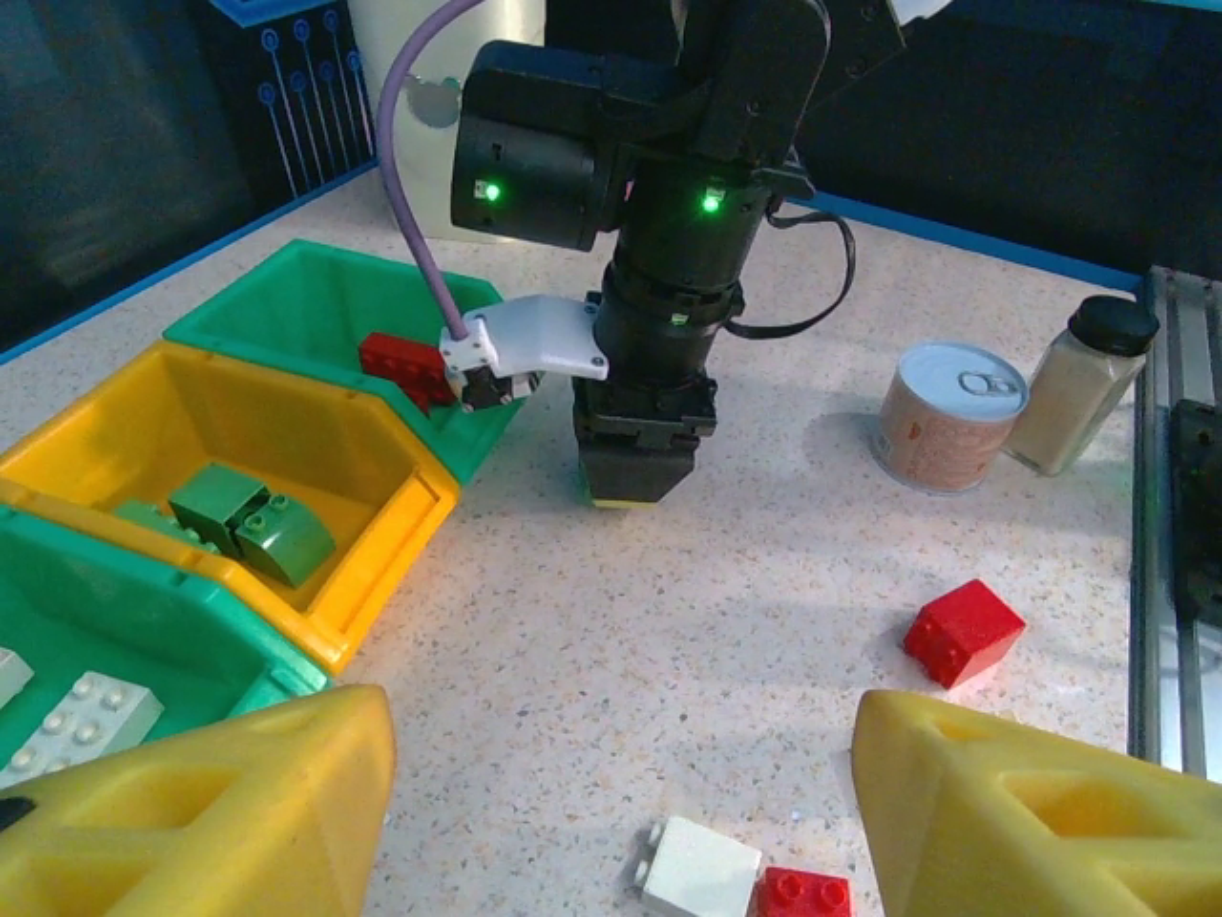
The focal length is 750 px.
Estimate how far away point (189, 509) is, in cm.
37.6
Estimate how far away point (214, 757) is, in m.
0.07
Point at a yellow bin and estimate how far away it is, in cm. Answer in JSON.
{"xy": [180, 409], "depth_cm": 41.8}
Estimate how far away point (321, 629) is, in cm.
31.9
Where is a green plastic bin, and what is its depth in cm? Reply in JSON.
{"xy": [298, 316], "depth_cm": 48.4}
